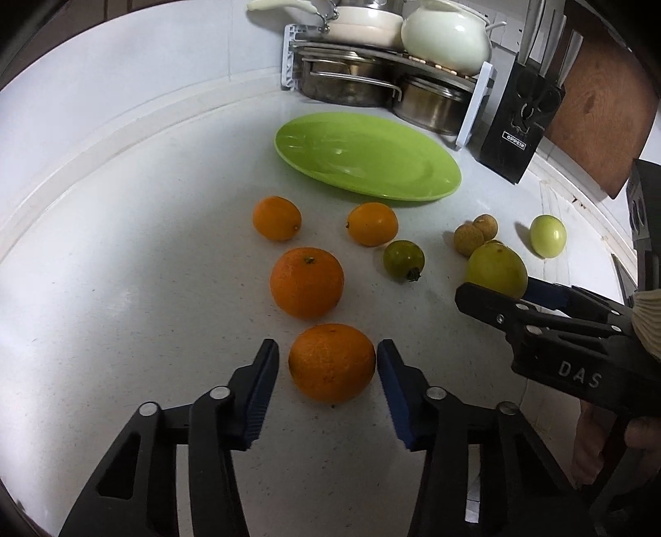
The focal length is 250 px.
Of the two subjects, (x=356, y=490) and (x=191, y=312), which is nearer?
(x=356, y=490)

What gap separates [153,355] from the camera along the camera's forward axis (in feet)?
0.413

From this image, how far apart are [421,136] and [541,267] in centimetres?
24.0

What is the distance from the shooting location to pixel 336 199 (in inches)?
8.75

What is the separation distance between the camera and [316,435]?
4.53 inches

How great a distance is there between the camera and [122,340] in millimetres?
126

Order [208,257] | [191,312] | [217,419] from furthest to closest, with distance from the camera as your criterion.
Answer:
[208,257]
[191,312]
[217,419]

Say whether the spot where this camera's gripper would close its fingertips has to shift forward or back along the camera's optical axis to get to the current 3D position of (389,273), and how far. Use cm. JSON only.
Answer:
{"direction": "forward", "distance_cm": 3.9}

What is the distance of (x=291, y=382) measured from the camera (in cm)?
13.0

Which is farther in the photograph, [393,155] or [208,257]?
[393,155]

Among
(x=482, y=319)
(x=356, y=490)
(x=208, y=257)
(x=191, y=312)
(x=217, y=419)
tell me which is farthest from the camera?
(x=208, y=257)

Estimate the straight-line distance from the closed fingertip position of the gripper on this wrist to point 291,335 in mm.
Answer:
27

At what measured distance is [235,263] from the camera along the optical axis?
0.564 feet

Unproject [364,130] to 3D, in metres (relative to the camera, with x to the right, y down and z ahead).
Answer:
(0.054, -0.215, 0.318)

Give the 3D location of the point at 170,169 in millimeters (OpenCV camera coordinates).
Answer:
(-186, -132, 239)

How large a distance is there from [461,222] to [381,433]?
0.210m

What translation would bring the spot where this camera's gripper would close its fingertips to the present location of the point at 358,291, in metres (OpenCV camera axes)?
(0.021, -0.027, 0.038)

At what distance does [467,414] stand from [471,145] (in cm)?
49.9

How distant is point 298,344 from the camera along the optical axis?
11.2 centimetres

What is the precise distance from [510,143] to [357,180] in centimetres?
29.5

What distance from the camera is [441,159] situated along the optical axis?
0.275m

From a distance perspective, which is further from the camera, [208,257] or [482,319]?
[208,257]

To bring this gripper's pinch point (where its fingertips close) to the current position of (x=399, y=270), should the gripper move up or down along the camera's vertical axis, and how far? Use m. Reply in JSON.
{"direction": "up", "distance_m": 0.041}

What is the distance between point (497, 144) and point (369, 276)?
347mm

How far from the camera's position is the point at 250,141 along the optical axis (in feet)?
0.932

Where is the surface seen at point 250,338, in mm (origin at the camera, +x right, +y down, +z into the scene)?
(-45, 35, 142)

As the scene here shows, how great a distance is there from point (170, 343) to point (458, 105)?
0.520 meters
